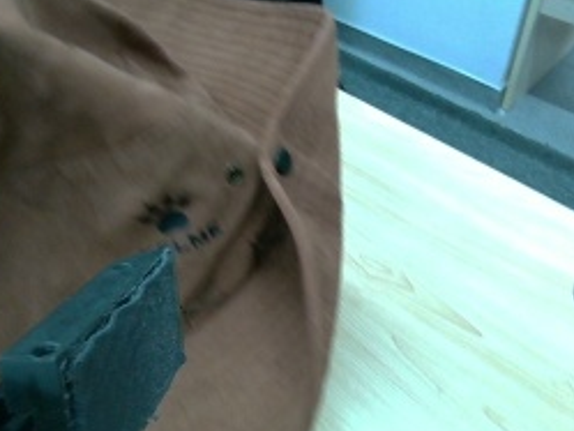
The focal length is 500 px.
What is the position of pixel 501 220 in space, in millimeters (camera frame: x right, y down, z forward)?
(219, 5, 491)

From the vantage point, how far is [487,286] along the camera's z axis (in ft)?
1.44

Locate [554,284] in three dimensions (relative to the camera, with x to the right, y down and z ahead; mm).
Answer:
(246, 63, 434)

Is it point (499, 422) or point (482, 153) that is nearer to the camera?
point (499, 422)

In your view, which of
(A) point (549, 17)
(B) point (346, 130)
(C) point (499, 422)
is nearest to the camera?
(C) point (499, 422)

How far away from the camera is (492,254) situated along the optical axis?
0.46 metres

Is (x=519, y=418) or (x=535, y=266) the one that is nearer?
(x=519, y=418)

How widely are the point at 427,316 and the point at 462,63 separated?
1343 mm

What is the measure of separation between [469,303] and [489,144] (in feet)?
3.99

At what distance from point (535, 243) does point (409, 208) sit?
130mm

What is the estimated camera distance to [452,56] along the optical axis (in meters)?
1.57

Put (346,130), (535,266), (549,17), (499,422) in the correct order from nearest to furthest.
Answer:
(499,422) → (535,266) → (346,130) → (549,17)

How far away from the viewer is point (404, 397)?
14.89 inches

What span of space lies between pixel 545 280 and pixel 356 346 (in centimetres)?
19.0

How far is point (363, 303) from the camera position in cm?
44.0

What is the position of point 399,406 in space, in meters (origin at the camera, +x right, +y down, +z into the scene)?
(0.088, 0.148, 0.374)

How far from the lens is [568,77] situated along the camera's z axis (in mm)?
1680

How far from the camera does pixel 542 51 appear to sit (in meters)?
1.54

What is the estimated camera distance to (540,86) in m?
1.66

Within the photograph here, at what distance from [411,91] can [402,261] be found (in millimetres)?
1357

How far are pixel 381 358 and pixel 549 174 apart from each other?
1.24m

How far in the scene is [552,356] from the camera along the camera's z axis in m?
0.39

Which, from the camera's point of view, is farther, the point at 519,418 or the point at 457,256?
the point at 457,256
